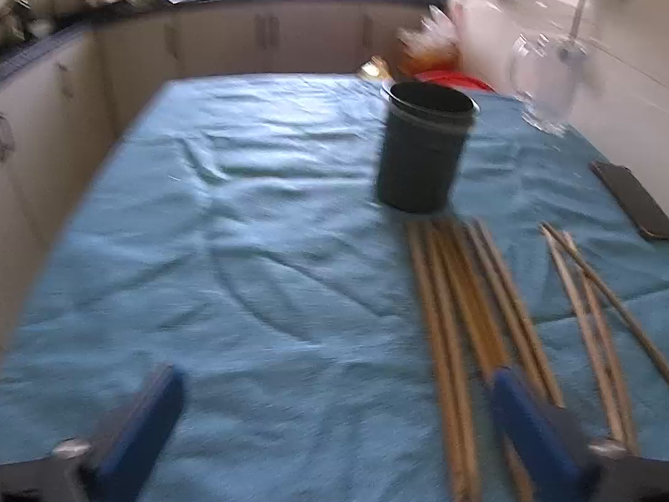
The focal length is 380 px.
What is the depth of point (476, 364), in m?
0.231
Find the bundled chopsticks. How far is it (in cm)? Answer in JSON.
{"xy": [474, 342], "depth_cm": 23.9}
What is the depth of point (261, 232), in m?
0.307
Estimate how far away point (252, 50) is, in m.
1.344
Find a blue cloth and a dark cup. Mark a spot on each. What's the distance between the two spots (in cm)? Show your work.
Blue cloth: pixel (218, 280), depth ≈ 26.8 cm
Dark cup: pixel (424, 148), depth ≈ 29.6 cm
Offset in the image plane ≈ 18.7 cm
Depth offset = 29.6 − 26.8 = 2.8 cm
Distance = √(offset in the image plane² + depth offset²) = √(18.7² + 2.8²) = 18.9 cm
